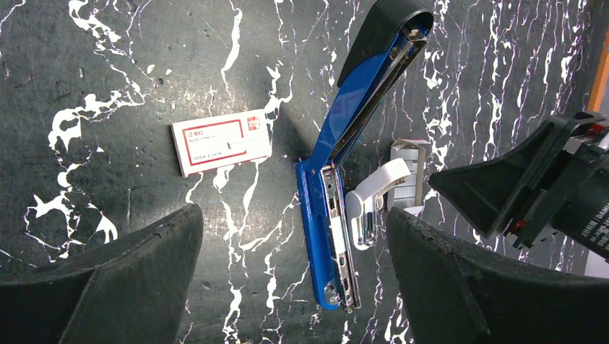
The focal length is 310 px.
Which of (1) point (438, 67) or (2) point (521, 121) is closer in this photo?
(1) point (438, 67)

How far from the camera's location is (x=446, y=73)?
1.181 feet

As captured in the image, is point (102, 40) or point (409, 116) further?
point (409, 116)

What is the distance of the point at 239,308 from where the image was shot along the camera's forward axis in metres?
0.267

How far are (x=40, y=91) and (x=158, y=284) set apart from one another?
0.166 m

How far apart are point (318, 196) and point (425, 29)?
14.9 cm

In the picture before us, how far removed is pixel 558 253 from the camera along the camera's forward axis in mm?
558

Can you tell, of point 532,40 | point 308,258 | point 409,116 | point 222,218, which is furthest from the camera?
point 532,40

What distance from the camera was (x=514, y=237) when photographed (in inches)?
9.01

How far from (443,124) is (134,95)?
0.319m

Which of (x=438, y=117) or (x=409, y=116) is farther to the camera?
(x=438, y=117)

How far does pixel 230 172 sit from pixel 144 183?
6.3cm

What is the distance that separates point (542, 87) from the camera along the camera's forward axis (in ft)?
1.529

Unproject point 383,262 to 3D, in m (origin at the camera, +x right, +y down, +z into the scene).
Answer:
(0.088, 0.101, 0.346)

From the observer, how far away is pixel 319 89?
281mm

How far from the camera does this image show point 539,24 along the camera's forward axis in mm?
442

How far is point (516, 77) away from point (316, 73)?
1.053 feet

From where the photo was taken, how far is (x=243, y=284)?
267 millimetres

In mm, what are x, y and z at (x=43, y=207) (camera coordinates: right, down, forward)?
(-166, 22, 193)

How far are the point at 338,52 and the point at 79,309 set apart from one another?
27.4cm

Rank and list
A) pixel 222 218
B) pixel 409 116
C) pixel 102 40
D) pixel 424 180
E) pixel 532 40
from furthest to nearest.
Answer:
pixel 532 40 > pixel 424 180 > pixel 409 116 > pixel 222 218 > pixel 102 40

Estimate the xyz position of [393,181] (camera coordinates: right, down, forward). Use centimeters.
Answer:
(7.2, 0.8, 25.5)

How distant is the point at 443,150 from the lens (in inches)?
14.71
